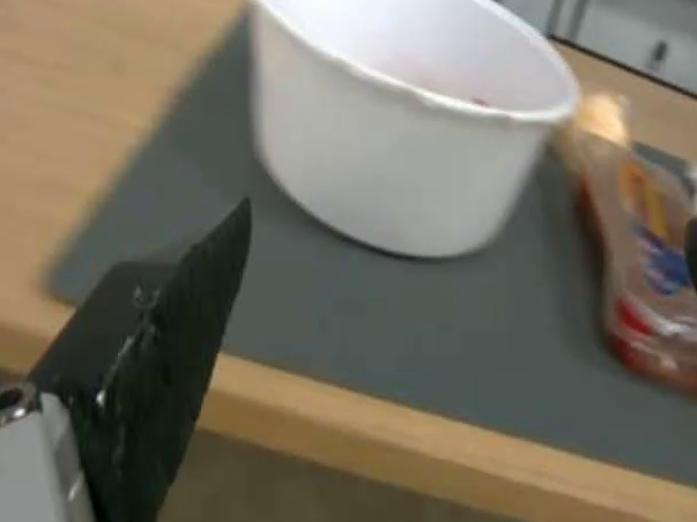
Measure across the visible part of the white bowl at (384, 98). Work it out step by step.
Actual size: about 17.8 cm
Endpoints: (253, 33), (529, 171)
Apparent size = sqrt((529 - 253)^2 + (171 - 33)^2) = 309 px
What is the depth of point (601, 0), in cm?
307.6
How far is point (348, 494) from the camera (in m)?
1.137
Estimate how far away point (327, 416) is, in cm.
26.2
